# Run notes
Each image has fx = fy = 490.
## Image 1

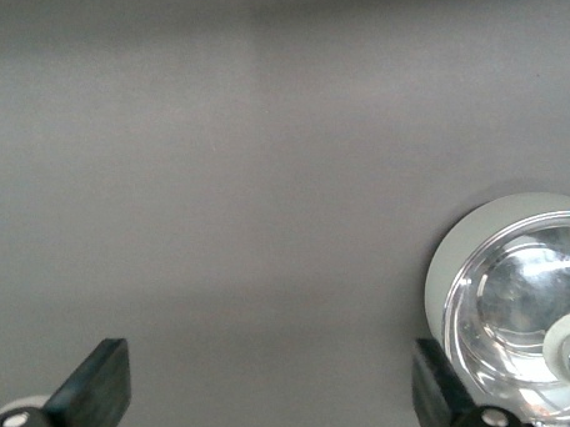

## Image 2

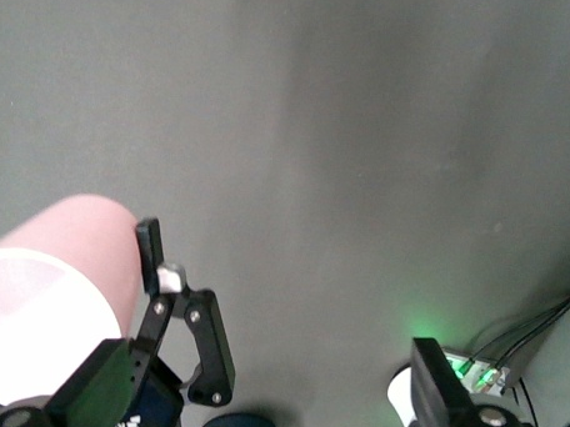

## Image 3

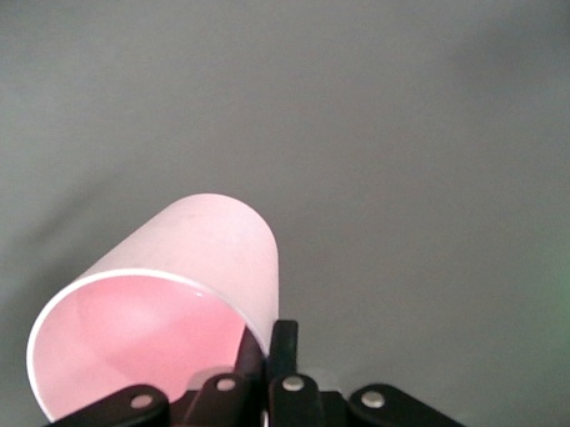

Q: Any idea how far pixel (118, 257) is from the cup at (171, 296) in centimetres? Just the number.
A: 6.6
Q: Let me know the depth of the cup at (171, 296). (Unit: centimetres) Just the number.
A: 21.0
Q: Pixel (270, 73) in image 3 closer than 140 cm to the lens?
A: Yes.
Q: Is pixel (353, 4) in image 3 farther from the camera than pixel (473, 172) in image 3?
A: No.
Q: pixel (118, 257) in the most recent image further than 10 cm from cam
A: Yes.
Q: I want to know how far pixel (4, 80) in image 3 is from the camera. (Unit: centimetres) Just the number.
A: 55.2
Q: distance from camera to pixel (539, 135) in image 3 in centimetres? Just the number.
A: 58.3
